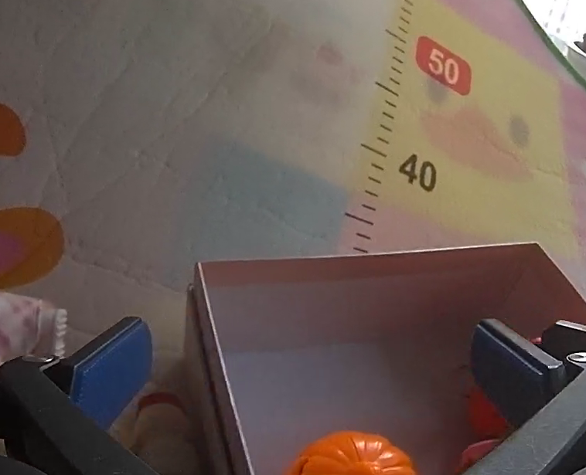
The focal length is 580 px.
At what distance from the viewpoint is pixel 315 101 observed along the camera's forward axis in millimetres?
373

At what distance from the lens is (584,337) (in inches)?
7.27

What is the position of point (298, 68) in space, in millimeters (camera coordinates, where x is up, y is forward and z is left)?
(111, 368, -3)

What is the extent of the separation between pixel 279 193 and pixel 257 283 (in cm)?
9.7

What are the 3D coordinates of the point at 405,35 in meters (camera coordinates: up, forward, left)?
(0.156, 0.423, -0.087)

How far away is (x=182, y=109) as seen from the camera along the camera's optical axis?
0.33 meters

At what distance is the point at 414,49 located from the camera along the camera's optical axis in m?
0.42

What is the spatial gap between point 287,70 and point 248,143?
0.191 feet

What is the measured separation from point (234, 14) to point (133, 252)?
16.1 cm

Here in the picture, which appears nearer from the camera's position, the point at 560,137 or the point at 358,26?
the point at 358,26

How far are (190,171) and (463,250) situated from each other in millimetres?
160

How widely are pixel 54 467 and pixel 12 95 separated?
261mm

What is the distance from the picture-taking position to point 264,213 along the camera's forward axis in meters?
0.35

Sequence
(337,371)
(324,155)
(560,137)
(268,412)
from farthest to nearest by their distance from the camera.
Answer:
(560,137), (324,155), (337,371), (268,412)

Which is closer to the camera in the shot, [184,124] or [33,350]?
[33,350]

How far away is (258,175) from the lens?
0.35 m

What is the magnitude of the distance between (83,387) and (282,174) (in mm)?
267

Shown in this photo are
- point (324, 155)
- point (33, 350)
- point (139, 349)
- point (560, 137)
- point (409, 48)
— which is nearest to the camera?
point (139, 349)

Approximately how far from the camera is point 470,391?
310 mm

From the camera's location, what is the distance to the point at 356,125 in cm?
38.5

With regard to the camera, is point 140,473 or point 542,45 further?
point 542,45

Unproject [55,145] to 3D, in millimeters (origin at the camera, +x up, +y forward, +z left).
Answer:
(48, 294, 130)

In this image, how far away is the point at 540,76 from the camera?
49.0 cm
